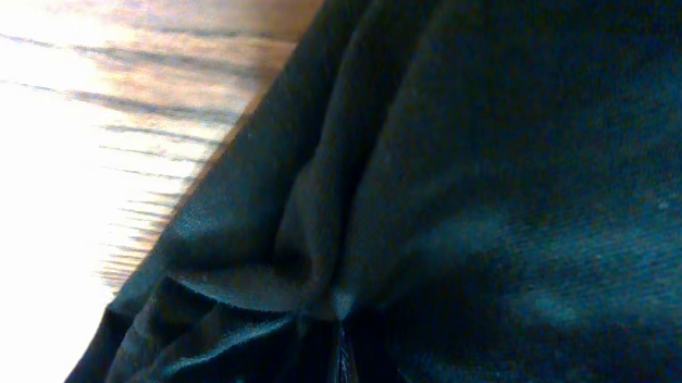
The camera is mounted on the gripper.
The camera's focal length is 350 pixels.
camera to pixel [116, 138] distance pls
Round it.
Close to 7 centimetres.
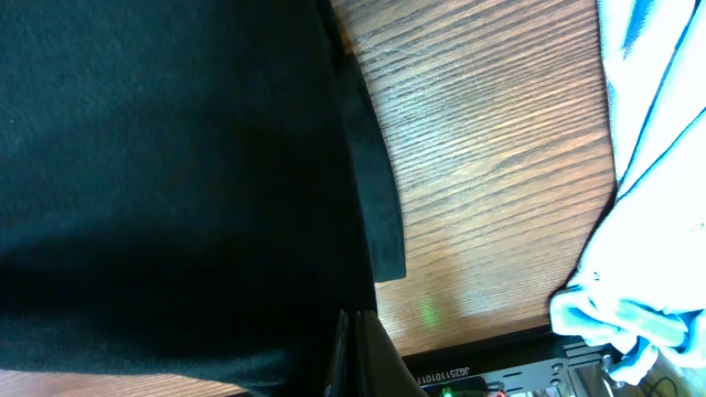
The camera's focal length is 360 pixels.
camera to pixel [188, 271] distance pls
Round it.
Close to 20 centimetres.
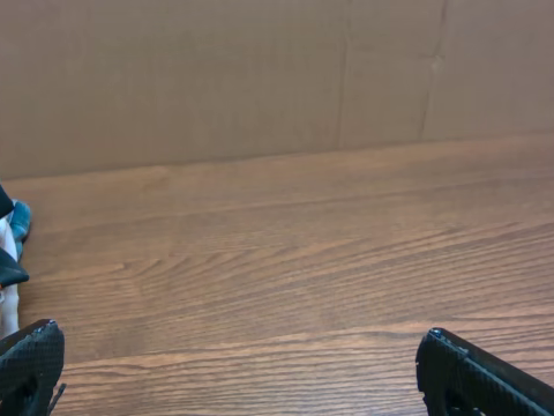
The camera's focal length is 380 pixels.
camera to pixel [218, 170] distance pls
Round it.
Close to 58 centimetres.
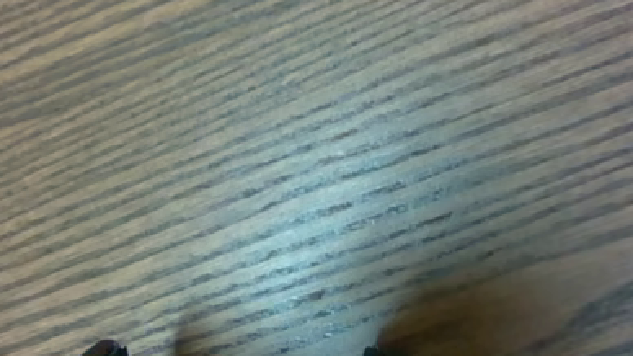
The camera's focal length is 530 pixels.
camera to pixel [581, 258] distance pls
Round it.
Close to 11 centimetres.
